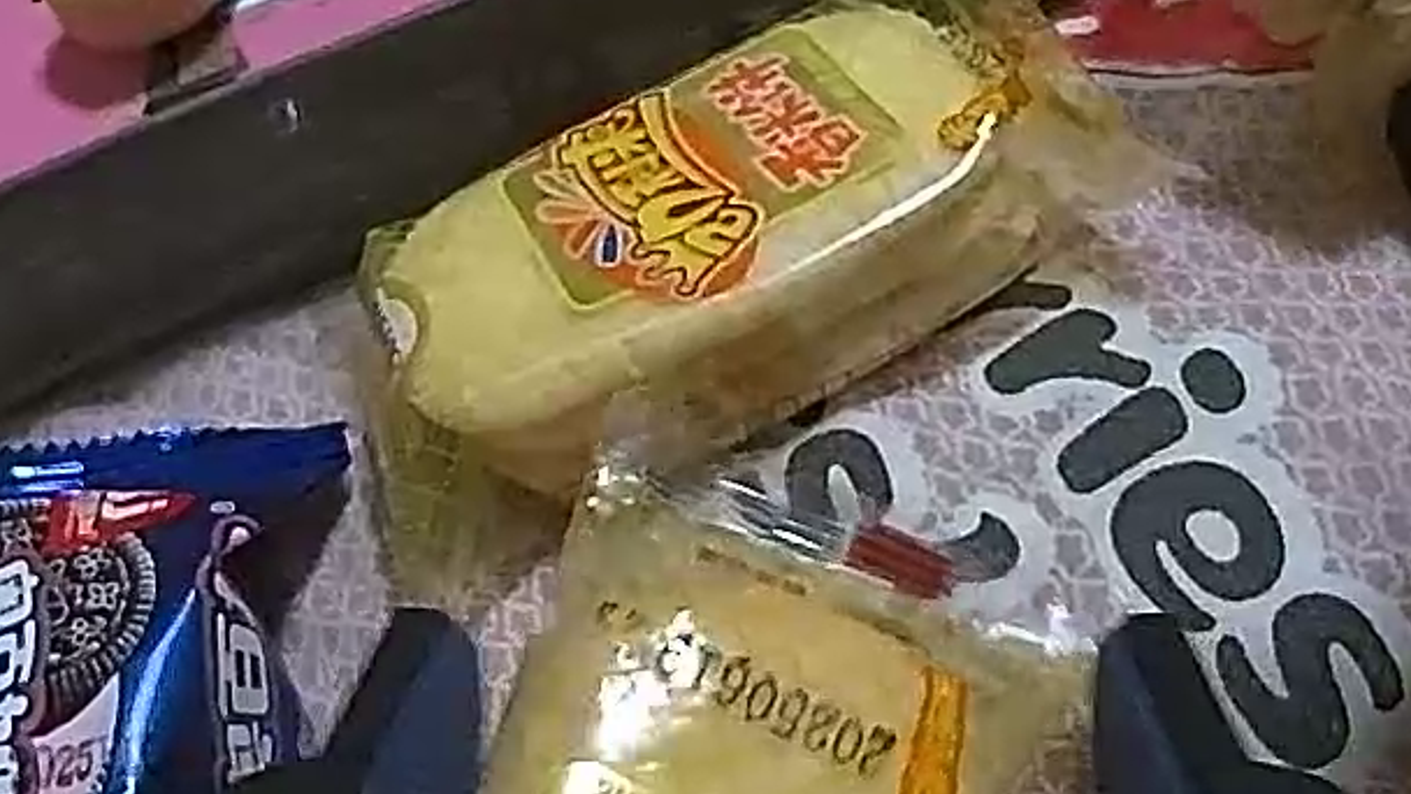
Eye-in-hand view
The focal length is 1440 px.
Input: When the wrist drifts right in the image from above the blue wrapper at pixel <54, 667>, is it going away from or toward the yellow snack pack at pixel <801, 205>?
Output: Toward
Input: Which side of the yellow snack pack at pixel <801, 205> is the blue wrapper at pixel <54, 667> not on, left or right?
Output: Right
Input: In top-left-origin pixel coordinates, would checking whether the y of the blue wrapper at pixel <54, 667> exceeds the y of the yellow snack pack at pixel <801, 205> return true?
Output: Yes
